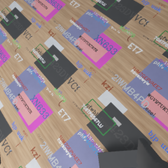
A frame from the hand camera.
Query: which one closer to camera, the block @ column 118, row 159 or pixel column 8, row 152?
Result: the block @ column 118, row 159
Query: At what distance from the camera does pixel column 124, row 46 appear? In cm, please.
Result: about 50.6 cm
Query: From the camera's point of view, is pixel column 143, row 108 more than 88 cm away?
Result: no
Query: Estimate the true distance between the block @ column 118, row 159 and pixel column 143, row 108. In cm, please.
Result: about 12.8 cm
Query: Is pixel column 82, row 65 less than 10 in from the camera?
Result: no
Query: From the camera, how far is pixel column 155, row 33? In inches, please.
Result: about 19.5 in
